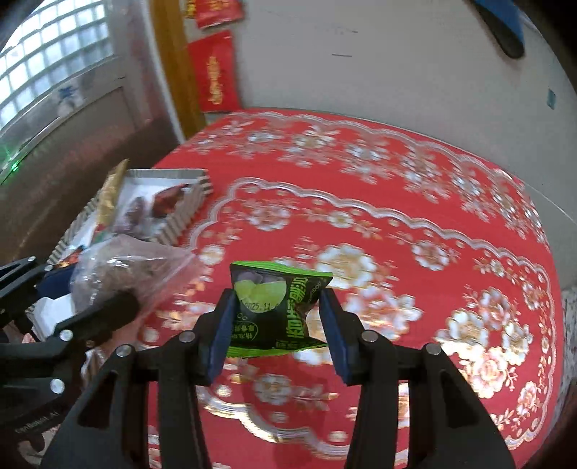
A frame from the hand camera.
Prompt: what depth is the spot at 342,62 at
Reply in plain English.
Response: From the lens, the spot at 342,62 is about 37.4 cm away.

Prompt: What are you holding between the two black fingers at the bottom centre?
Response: A shiny green and black packet.

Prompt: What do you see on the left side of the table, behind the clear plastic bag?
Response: It is a pale ribbed basket with some wrapped items in it.

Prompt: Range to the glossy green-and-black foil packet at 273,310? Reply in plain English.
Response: The glossy green-and-black foil packet at 273,310 lies at roughly 10.4 cm from the camera.

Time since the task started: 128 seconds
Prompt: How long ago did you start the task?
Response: 128 seconds ago.

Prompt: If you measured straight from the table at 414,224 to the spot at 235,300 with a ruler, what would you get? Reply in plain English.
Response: Measured point to point, the table at 414,224 and the spot at 235,300 are 24.0 cm apart.

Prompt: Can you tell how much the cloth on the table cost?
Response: No, I can't tell its price from the photo.

